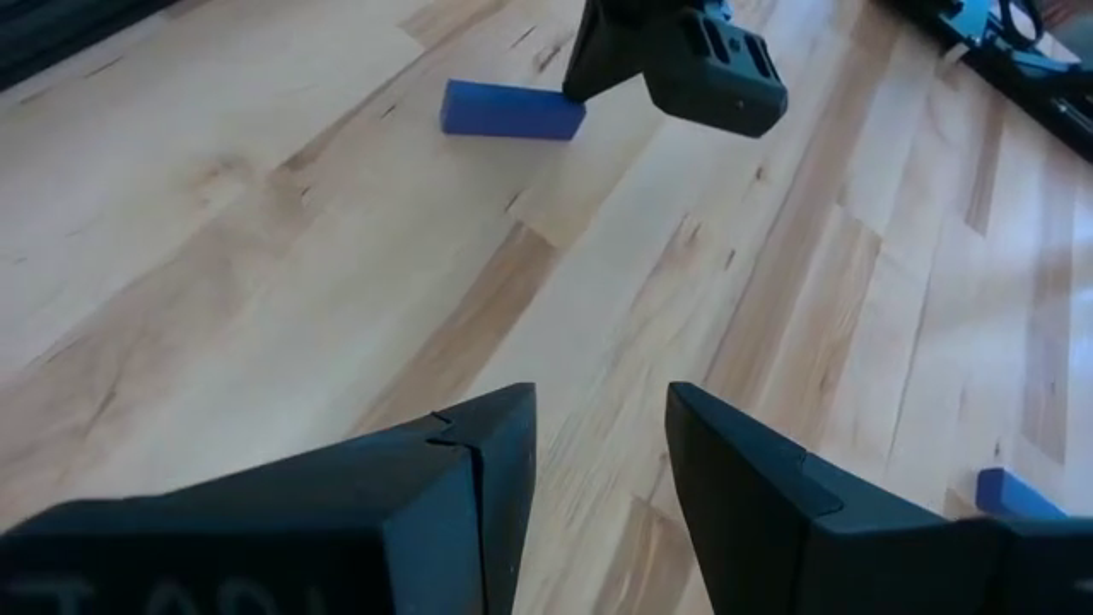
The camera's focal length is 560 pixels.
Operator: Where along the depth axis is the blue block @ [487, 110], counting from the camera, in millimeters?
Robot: 288 mm from the camera.
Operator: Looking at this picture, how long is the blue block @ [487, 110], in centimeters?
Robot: It's about 7.8 cm long.
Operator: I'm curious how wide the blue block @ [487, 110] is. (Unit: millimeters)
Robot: 25 mm, roughly.
